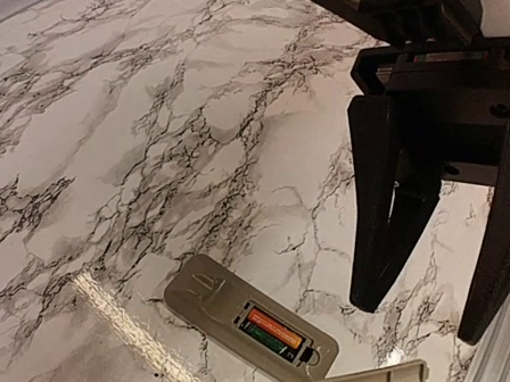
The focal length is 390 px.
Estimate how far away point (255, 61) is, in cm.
43.7
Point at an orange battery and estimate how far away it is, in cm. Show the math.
Pixel: (257, 316)
Edge pixels: (249, 312), (300, 344)
Size in the image = sqrt((300 - 249)^2 + (344 - 312)^2) = 60 px
Real size: about 4.3 cm
Distance = focal length * real size / size in the image = 390 * 4.3 / 60 = 27.9 cm
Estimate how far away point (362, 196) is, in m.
0.135
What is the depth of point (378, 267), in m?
0.138
